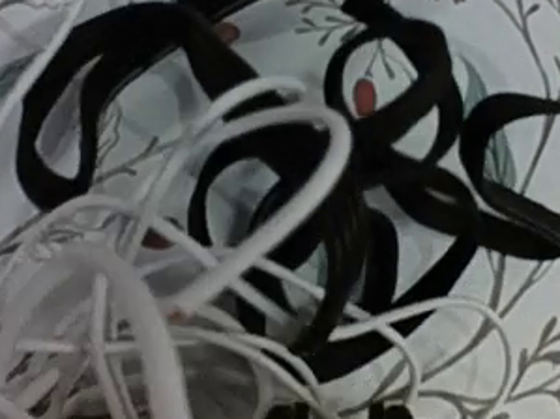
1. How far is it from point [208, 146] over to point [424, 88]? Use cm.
4.3 cm.
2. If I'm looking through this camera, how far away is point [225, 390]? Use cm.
11.3 cm.
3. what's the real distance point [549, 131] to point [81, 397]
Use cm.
11.7 cm.
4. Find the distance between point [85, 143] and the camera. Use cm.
10.9 cm.
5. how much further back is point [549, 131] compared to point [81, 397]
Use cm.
3.8 cm.
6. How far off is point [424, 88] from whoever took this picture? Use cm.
12.0 cm.
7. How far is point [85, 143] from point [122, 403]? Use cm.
4.5 cm.
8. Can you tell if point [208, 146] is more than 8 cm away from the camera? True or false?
True.
